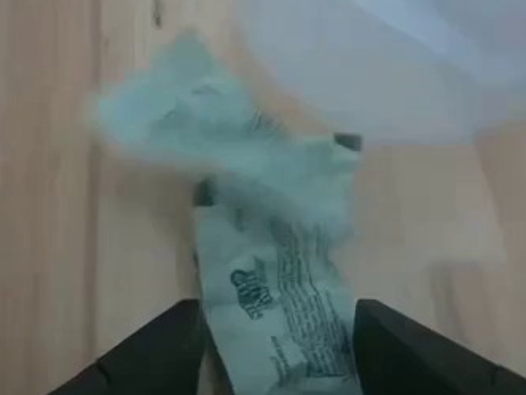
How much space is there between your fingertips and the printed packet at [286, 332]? Around 0.4 centimeters to the printed packet at [286, 332].
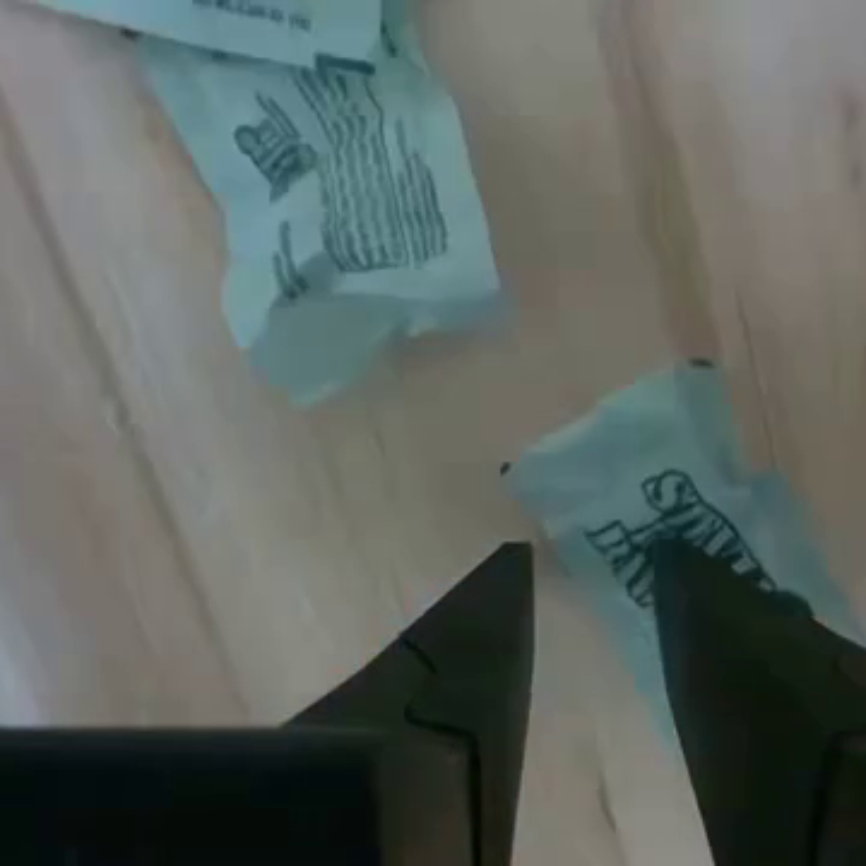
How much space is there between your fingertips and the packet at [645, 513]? Around 1.2 centimeters to the packet at [645, 513].
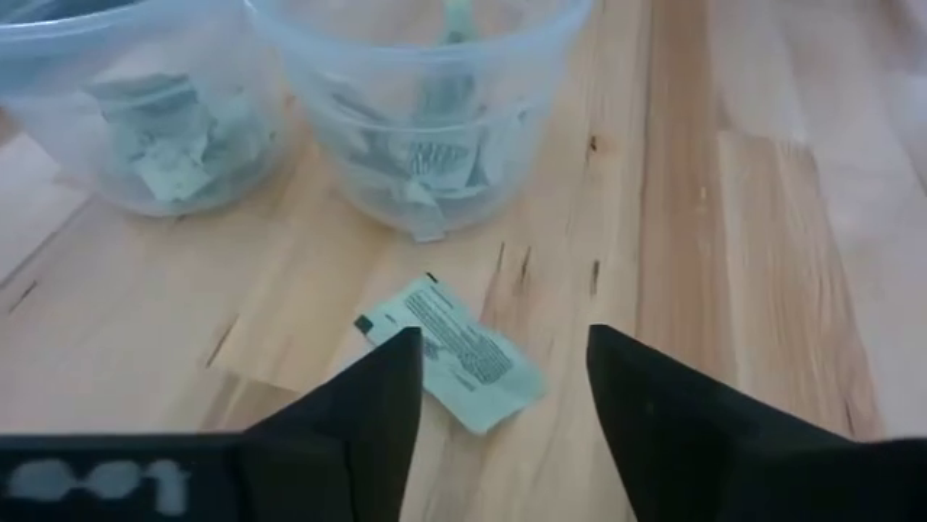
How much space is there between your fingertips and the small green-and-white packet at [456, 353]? Around 5.1 centimeters to the small green-and-white packet at [456, 353].
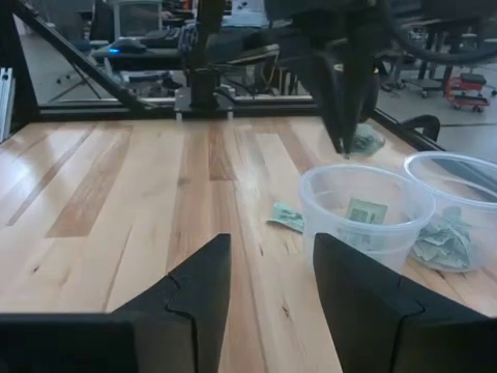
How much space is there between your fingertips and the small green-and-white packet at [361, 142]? Around 16.4 centimeters to the small green-and-white packet at [361, 142].
